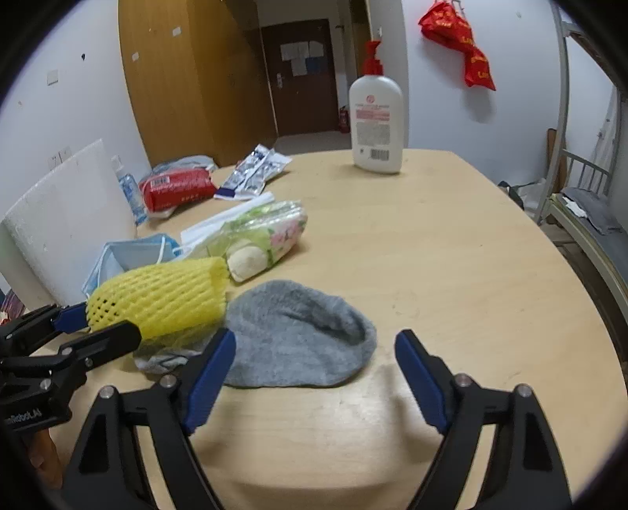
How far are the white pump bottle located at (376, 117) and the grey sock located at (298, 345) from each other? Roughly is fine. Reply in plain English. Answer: Measured point to point, the white pump bottle located at (376, 117) and the grey sock located at (298, 345) are 30 cm apart.
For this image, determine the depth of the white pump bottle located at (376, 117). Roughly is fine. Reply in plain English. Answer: The white pump bottle located at (376, 117) sits 27 cm from the camera.
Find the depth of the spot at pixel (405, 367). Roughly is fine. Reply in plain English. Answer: The depth of the spot at pixel (405, 367) is 10 cm.
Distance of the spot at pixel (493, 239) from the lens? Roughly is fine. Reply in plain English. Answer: The camera sees the spot at pixel (493, 239) at a depth of 20 cm.
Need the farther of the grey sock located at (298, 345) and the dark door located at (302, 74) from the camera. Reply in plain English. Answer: Between the dark door located at (302, 74) and the grey sock located at (298, 345), the one that lies farther from the camera is the dark door.
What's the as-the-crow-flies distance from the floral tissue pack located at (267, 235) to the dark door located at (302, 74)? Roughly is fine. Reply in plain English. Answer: The dark door located at (302, 74) lies at a distance from the floral tissue pack located at (267, 235) of about 399 cm.
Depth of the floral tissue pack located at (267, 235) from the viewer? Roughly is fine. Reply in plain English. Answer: From where the picture was taken, the floral tissue pack located at (267, 235) is about 19 cm away.
